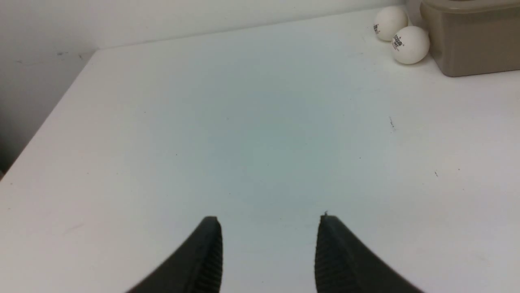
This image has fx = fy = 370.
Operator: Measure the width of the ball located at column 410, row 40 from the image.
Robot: Width-wise, the ball located at column 410, row 40 comes in at 3.9cm.
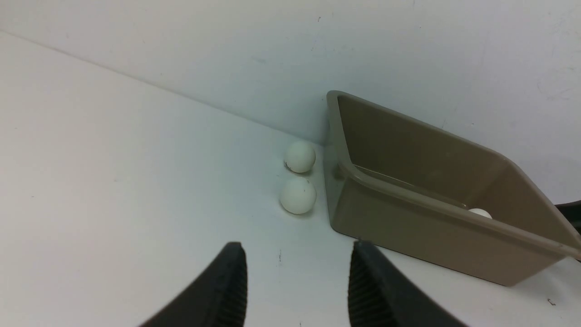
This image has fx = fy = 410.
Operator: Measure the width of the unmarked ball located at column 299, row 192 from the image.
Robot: Width-wise, the unmarked ball located at column 299, row 192 comes in at 3.8cm.
